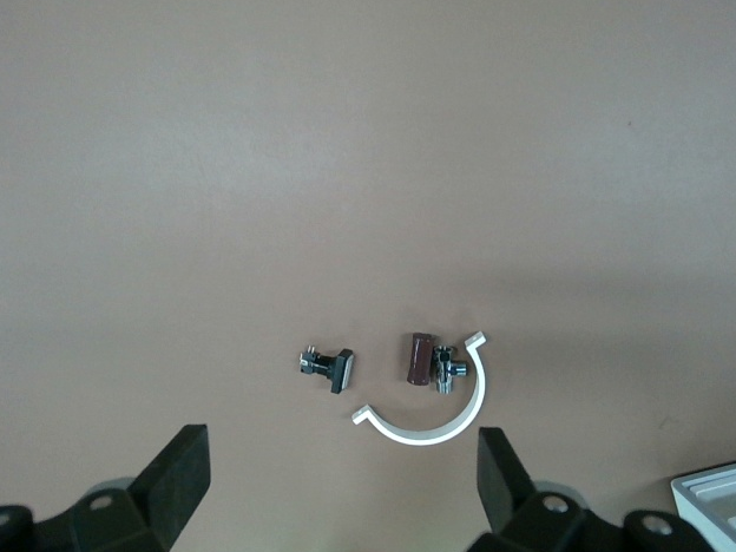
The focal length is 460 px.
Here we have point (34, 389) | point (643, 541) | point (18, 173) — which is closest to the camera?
point (643, 541)

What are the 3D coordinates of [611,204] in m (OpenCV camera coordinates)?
(0.296, -0.087, 0.550)

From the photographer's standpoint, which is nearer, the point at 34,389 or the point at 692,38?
the point at 692,38

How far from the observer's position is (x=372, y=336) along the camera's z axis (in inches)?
23.15

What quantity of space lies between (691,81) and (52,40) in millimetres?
758

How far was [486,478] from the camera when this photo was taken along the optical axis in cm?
14.6

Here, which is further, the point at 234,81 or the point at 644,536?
the point at 234,81

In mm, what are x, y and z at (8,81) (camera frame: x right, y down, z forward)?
(-439, -237, 561)

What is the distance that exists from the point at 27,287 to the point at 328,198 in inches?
16.34

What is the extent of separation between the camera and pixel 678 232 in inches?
21.71

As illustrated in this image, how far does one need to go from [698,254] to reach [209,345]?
62.8 centimetres

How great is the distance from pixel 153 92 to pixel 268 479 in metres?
0.522

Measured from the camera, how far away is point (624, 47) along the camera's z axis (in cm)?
52.4

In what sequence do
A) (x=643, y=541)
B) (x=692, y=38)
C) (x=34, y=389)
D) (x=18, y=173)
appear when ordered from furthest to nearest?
(x=34, y=389), (x=18, y=173), (x=692, y=38), (x=643, y=541)

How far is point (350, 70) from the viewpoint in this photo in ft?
1.776

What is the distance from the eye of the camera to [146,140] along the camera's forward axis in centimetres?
56.4

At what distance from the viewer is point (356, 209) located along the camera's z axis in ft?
1.855

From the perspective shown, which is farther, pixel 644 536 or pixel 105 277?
pixel 105 277

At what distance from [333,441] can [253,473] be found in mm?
122

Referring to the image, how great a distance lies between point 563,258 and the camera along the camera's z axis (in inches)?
22.14

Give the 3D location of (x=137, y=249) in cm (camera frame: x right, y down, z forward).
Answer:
(-29.5, -3.4, 58.5)

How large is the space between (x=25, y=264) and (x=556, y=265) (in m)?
0.681

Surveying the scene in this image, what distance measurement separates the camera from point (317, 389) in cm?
60.2
